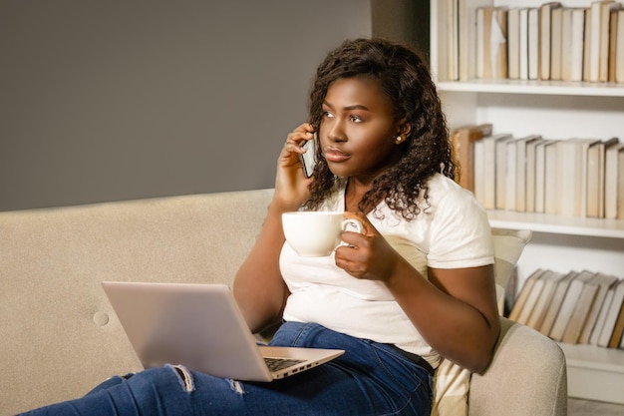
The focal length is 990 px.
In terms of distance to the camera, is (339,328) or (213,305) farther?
(339,328)

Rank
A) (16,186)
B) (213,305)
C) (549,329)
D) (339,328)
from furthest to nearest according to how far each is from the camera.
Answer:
(549,329) > (16,186) > (339,328) > (213,305)

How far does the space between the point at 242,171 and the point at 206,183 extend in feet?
0.43

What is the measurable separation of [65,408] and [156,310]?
206 millimetres

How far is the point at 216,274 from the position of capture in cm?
201

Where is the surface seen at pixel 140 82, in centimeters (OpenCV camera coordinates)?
(-42, -31, 240)

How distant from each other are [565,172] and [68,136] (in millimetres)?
1540

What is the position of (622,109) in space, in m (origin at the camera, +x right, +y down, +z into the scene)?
(0.98, -0.31, 3.11)

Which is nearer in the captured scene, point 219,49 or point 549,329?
point 219,49

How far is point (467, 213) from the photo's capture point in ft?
5.72

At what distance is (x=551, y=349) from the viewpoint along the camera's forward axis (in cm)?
168

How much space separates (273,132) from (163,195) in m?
0.43

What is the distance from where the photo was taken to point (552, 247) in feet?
10.7

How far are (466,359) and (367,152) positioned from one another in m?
0.41

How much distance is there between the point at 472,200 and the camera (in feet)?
5.85

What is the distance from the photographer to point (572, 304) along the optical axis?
120 inches

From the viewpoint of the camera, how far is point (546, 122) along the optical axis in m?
3.21

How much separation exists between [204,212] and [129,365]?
0.34 m

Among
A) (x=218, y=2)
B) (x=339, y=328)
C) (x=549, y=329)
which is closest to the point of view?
(x=339, y=328)

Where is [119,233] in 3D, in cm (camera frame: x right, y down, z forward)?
(-37, 5, 190)

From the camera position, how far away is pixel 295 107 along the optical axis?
285 centimetres

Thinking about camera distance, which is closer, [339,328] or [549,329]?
[339,328]

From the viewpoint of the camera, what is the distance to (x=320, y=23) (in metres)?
2.85
